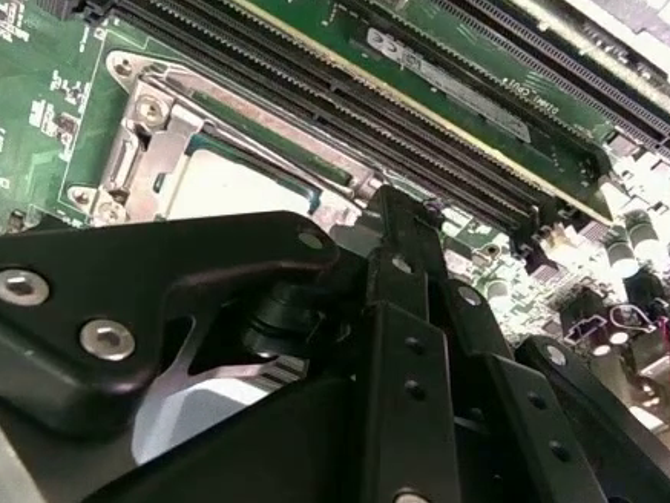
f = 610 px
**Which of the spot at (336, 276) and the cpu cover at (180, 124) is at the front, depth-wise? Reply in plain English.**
The spot at (336, 276) is nearer the lens.

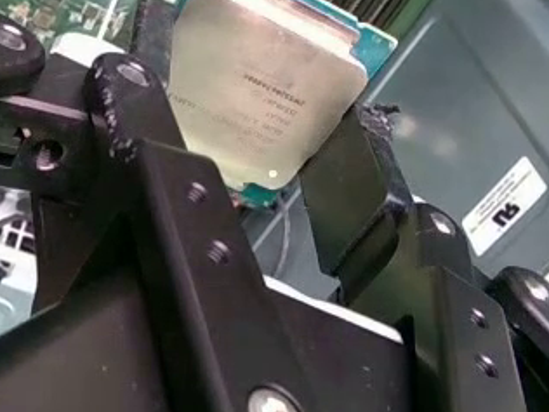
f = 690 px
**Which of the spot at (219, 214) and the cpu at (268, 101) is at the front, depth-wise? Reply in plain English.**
The spot at (219, 214) is nearer the lens.

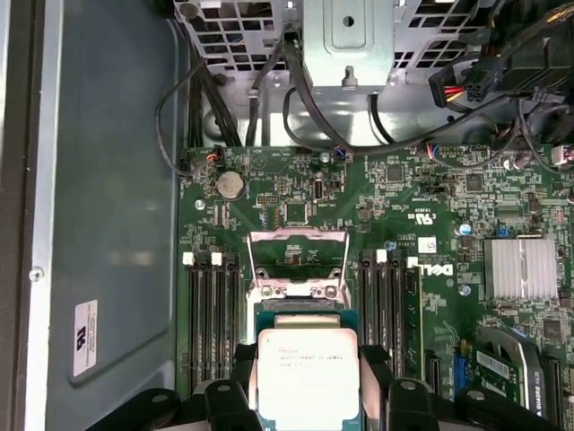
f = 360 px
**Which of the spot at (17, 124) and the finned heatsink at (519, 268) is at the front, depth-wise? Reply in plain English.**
The spot at (17, 124) is nearer the lens.

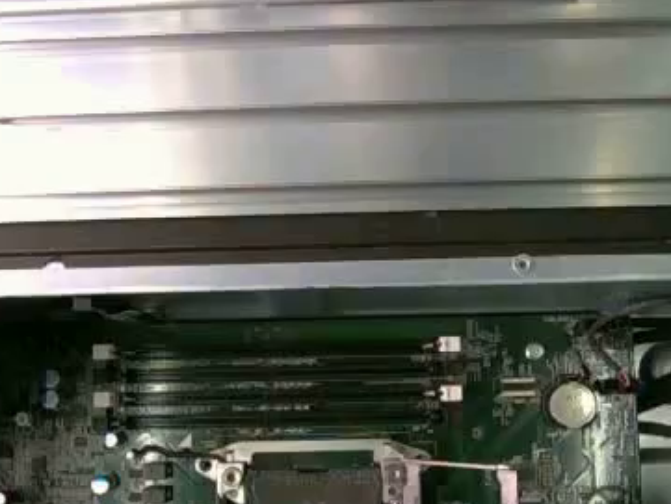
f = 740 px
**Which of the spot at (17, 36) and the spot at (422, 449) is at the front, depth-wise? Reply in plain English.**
The spot at (422, 449) is nearer the lens.

